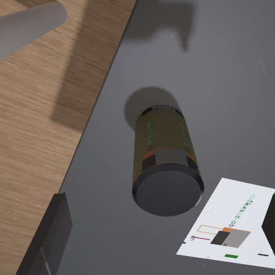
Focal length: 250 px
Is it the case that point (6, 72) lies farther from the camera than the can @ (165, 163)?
yes

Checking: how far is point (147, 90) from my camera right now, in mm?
295

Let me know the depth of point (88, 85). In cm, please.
127.4

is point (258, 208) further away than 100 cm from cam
no

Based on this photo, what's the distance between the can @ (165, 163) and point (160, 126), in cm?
6.0

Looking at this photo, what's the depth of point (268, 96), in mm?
294

